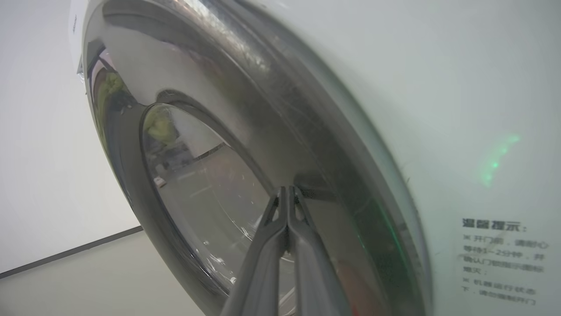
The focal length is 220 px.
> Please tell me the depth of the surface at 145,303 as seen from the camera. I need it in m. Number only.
0.789
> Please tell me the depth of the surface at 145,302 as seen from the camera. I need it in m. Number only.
0.797
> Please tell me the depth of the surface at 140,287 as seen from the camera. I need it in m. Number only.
0.873
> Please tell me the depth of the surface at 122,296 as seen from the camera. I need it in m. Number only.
0.849
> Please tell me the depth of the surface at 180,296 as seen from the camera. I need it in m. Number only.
0.775
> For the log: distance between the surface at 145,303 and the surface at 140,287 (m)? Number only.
0.115
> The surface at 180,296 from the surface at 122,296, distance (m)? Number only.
0.299
